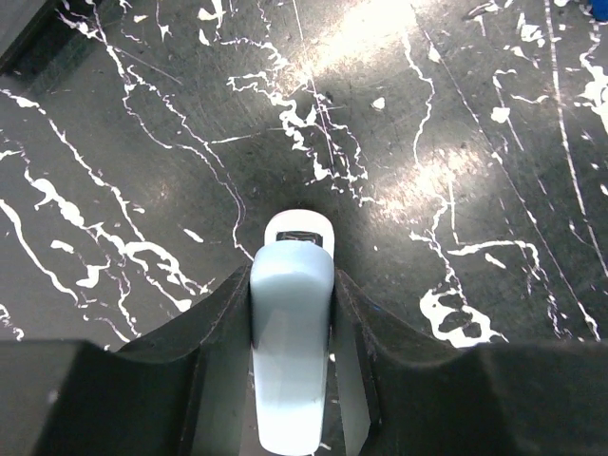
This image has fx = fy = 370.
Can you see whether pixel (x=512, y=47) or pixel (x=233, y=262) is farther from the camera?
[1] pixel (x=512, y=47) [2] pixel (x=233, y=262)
[2]
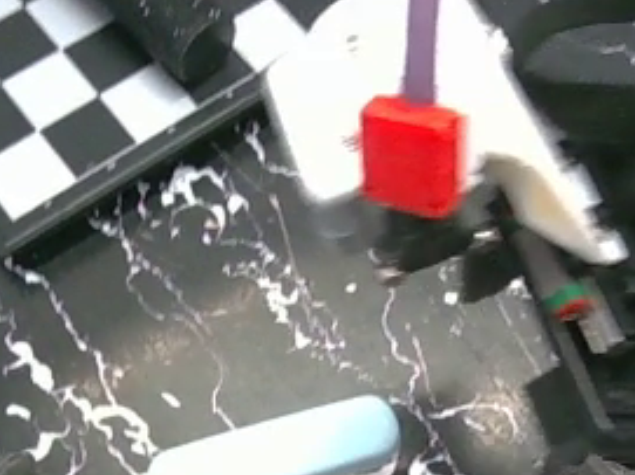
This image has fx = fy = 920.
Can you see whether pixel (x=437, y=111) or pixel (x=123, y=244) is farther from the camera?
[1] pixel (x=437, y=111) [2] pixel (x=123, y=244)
[2]
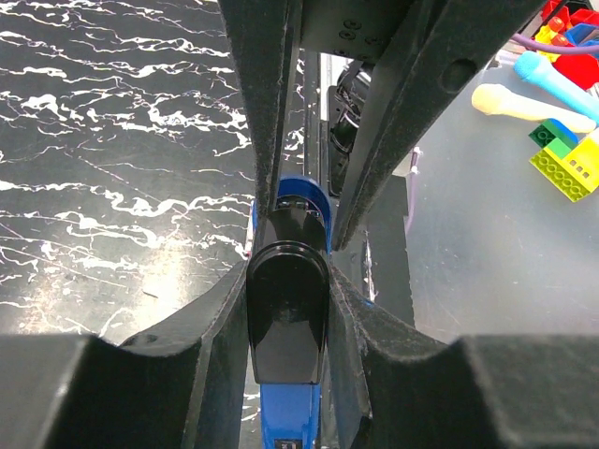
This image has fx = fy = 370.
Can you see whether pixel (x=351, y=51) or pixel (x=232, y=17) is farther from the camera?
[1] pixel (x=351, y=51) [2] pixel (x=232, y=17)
[1]
